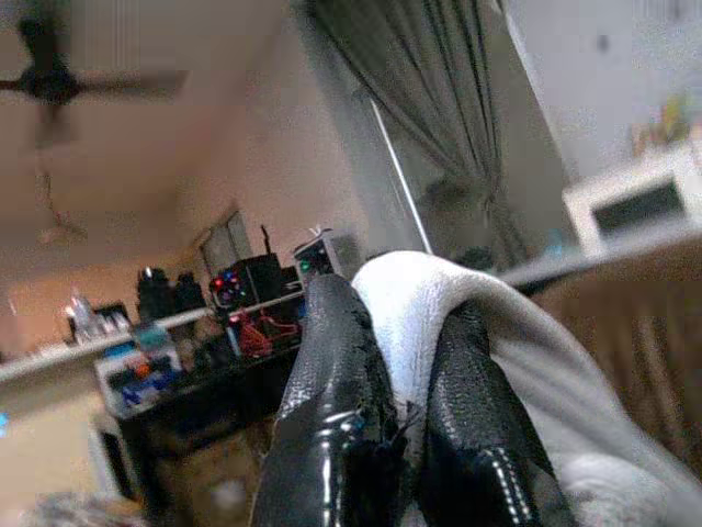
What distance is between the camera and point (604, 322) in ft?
2.108

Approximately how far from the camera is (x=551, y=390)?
0.342ft

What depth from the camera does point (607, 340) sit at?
2.057ft

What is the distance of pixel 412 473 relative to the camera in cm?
6.4

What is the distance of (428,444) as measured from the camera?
0.209 ft

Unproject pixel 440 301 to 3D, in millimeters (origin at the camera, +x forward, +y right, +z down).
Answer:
(79, 15, 7)

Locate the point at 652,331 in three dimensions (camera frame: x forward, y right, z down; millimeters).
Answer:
(592, 396, 92)

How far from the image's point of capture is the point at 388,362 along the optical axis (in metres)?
0.068

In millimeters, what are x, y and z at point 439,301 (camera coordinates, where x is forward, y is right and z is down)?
(79, 15, 7)

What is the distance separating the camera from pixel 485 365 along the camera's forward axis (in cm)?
6.8

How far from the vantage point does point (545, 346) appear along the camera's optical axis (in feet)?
0.347

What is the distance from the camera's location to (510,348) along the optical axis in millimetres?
103
